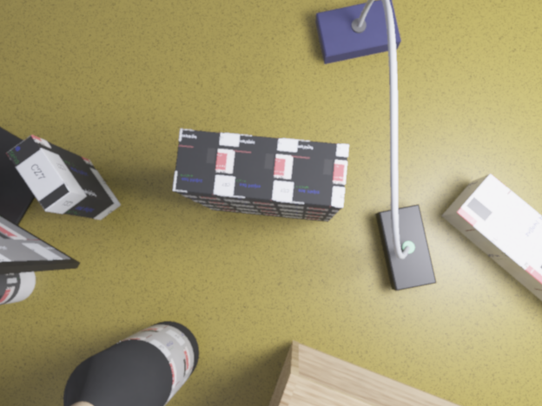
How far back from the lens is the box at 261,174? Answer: around 50.4 cm
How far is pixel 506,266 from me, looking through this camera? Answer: around 70.5 cm
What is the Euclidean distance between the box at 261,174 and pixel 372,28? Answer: around 34.4 cm
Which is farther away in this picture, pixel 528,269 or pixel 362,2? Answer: pixel 362,2
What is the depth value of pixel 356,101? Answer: around 75.7 cm
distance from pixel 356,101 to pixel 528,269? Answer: around 31.5 cm
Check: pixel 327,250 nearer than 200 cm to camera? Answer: yes
